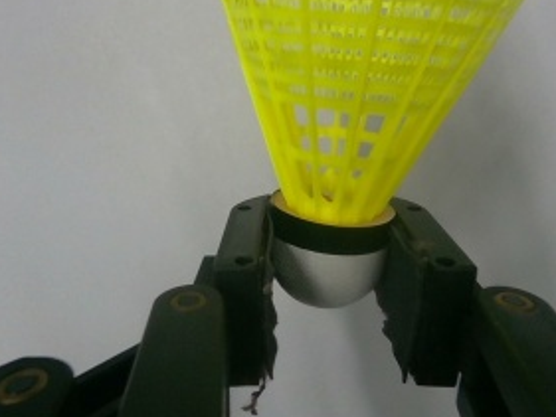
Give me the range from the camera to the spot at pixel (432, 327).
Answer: 70 millimeters.
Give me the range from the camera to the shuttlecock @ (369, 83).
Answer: 56 millimeters.
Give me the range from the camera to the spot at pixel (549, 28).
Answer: 150 millimeters.
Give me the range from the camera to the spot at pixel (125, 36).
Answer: 161 millimeters.
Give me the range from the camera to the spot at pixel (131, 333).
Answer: 162 millimeters.
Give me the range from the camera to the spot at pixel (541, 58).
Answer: 150 millimeters.
